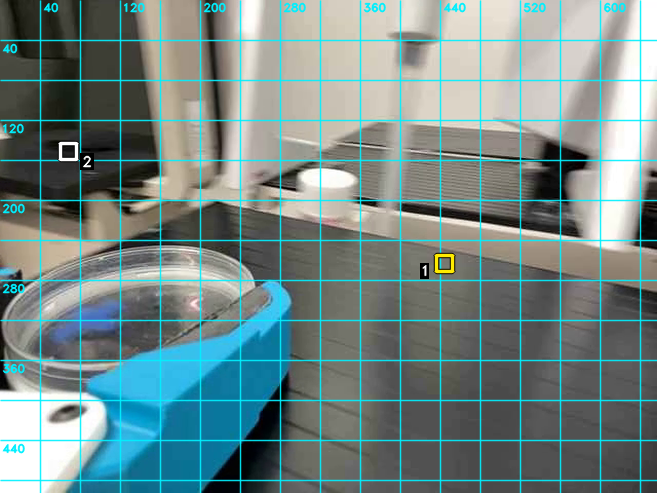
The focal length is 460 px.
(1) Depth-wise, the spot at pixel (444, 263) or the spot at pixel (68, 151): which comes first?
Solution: The spot at pixel (444, 263).
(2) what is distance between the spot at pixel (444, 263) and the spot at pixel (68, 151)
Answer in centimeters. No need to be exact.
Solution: 38 centimeters.
